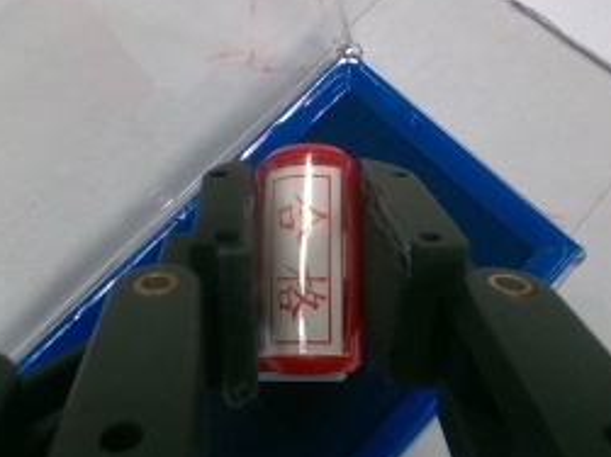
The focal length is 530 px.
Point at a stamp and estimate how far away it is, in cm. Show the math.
Position in the image: (305, 263)
Opposite edges: (307, 144), (307, 377)
Size in the image = 377 - 144 = 233 px
True size: about 4.7 cm
Depth = focal length * true size / size in the image = 530 * 4.7 / 233 = 10.7 cm
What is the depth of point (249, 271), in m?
0.085
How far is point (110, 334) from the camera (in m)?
0.069
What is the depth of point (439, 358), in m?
0.089
